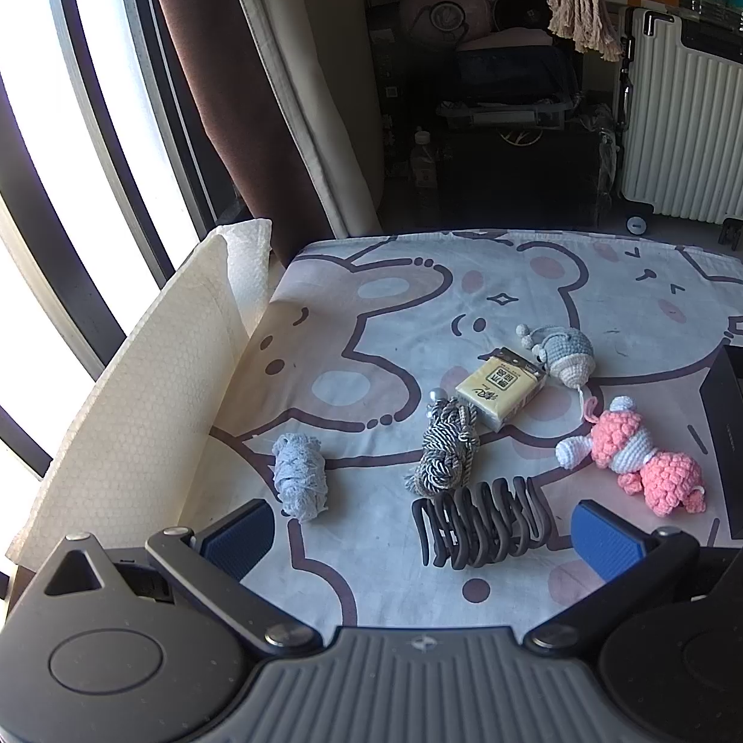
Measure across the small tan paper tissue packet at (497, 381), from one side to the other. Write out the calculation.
True span ≈ 5.7 cm
Opposite edges: (481, 365), (523, 406)
Span in the image = √((523 − 481)² + (406 − 365)²) = 59 px
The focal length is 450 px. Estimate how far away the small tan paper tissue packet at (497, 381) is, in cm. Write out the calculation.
Depth = focal length × true span / span in the image = 450 × 5.7 / 59 = 43.5 cm
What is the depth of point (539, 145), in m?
0.77
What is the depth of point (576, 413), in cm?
41.9
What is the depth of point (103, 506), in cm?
29.1
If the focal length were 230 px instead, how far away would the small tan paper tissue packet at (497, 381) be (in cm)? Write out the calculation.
Depth = focal length × true span / span in the image = 230 × 5.7 / 59 = 22.2 cm
